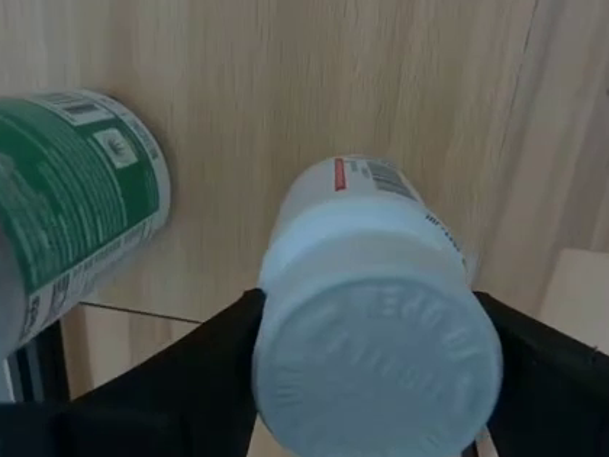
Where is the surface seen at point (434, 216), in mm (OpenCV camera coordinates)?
(29, -3, 103)

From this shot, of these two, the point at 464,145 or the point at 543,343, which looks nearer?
the point at 543,343

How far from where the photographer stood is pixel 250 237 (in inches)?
7.12

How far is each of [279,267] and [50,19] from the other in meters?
0.134

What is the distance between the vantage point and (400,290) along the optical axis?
0.075 m

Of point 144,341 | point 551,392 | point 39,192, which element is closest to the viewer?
point 551,392

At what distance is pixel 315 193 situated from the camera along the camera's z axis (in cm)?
12.2

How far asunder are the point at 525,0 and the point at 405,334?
0.116m

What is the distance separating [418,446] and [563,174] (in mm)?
156

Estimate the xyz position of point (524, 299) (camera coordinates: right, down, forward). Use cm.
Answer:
(10.4, 3.4, 21.6)

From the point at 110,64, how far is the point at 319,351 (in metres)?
0.137

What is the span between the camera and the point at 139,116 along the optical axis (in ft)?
0.565

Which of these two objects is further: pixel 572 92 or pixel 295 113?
pixel 572 92

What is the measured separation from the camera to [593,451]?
60 mm

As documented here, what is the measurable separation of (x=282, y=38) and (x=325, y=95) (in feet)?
0.074

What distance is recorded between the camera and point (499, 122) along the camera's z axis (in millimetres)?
151

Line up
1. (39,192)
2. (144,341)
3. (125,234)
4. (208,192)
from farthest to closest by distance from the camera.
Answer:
(144,341) → (208,192) → (125,234) → (39,192)

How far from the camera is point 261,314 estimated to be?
9.3cm

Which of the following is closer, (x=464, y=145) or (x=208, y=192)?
(x=464, y=145)

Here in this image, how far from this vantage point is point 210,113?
167 millimetres

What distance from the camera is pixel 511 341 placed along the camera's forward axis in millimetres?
81

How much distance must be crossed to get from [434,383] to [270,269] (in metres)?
0.043

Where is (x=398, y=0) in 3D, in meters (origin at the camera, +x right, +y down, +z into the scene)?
(0.029, -0.070, 0.144)
